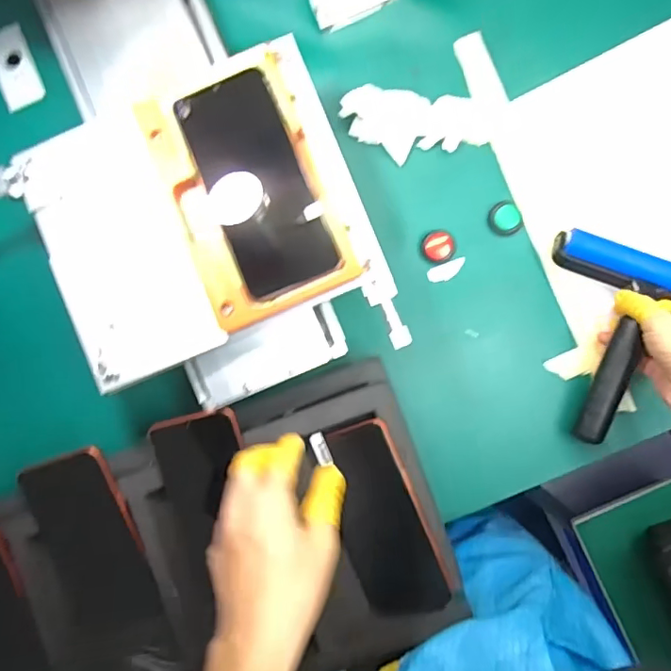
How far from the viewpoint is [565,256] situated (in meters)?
0.480

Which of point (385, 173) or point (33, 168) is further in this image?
point (385, 173)

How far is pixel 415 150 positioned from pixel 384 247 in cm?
9.5

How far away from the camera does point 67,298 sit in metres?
0.410

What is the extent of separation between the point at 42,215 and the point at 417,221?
32.3 centimetres

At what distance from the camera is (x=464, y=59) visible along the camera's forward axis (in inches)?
19.93

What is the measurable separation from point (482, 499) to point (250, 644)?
28.0 cm

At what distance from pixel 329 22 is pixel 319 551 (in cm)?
46.8

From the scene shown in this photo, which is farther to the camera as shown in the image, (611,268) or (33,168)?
(611,268)

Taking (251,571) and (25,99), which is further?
(25,99)

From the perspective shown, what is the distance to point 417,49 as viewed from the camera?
506 mm

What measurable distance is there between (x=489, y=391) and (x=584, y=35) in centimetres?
35.5

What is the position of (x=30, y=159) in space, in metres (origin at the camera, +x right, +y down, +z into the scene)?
(-0.240, -0.138, 0.419)

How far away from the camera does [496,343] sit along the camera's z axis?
51.5cm

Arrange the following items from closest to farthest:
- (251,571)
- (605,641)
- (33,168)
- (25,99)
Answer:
(251,571) < (33,168) < (605,641) < (25,99)

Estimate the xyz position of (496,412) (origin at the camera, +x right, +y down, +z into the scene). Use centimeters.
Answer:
(15.5, 7.4, 51.4)

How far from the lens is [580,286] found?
0.545 meters

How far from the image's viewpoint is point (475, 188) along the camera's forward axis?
1.666ft

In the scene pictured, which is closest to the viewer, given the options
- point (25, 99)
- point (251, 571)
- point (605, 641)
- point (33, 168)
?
point (251, 571)

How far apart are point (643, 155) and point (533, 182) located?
109 mm

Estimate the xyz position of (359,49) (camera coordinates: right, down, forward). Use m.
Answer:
(0.023, -0.272, 0.507)

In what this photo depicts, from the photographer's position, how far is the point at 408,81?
1.669 feet

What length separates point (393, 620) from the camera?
0.461 meters
